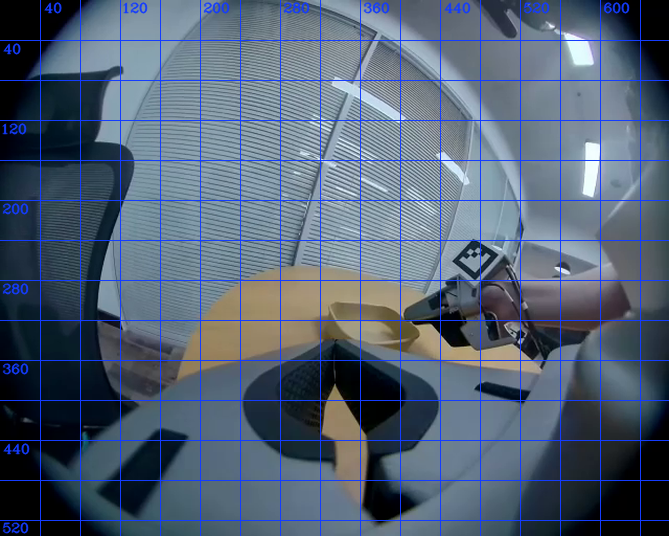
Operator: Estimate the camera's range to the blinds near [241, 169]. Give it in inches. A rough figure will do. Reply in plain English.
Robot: 24 inches from the camera.
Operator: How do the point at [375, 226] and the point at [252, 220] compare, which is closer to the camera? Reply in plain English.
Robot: The nearer one is the point at [252, 220].
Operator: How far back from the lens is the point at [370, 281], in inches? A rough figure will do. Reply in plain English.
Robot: That's 32 inches.
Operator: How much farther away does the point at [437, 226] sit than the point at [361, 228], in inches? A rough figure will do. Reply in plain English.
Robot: It's 9 inches deeper.
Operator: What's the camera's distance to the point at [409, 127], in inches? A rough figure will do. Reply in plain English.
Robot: Looks like 32 inches.
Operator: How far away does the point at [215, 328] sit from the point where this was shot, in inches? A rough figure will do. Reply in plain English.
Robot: I'd say 8 inches.
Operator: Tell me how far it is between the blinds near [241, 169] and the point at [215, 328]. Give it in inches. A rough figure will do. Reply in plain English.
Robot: Approximately 30 inches.
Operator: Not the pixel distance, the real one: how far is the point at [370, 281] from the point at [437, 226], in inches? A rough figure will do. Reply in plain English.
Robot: Looks like 34 inches.
